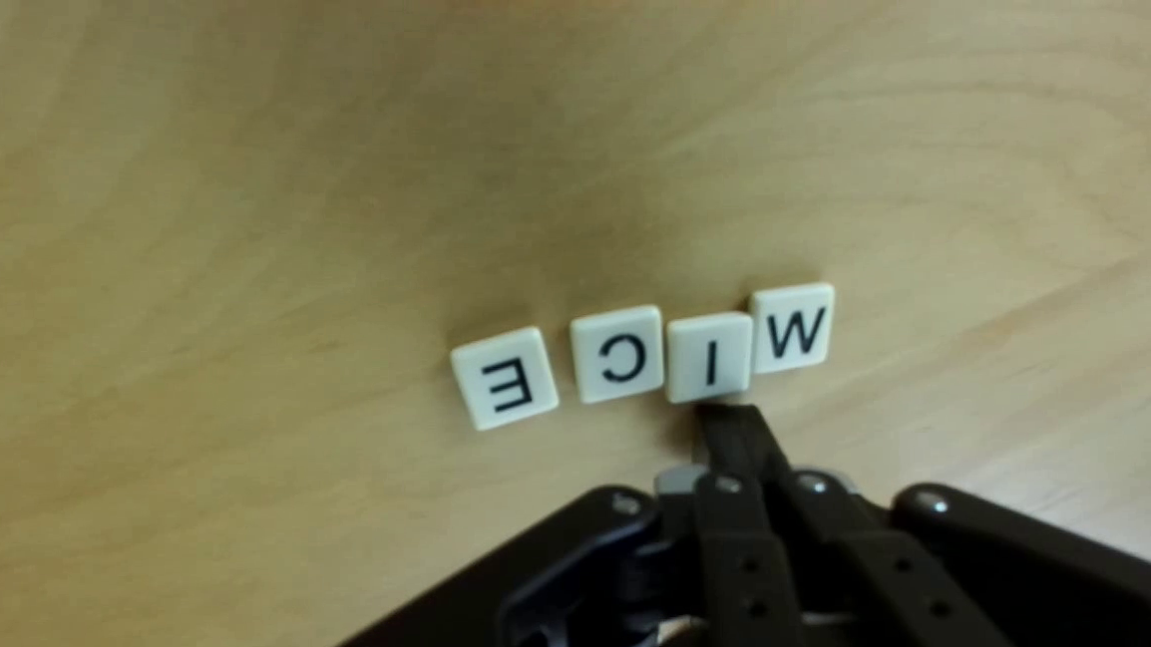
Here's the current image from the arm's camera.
### Tell me the width of the lettered tile located at (500, 362) in the real world.
About 1.8cm across.

### From this vantage point, how far off is the lettered tile located at (500, 362)?
The lettered tile located at (500, 362) sits about 14.5cm away.

